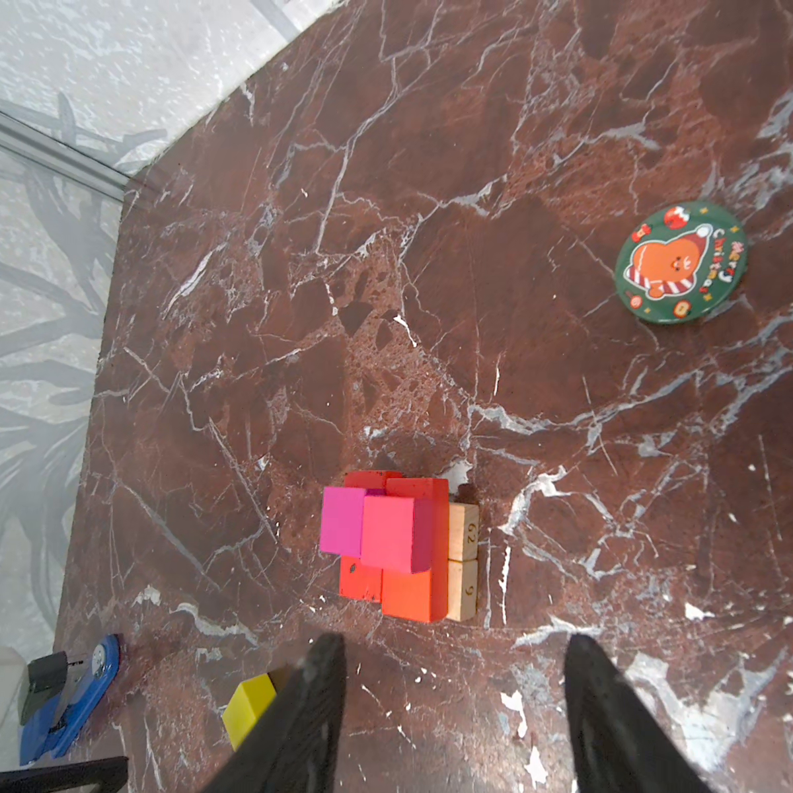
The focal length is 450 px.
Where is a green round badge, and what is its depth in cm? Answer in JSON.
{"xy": [683, 257], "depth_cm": 18.3}
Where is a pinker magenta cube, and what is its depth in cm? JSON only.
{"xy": [396, 546], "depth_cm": 19.7}
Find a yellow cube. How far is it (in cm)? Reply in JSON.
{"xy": [256, 692], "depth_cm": 28.4}
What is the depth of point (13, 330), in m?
0.565
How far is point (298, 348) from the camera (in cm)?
33.4
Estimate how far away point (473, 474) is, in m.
0.232
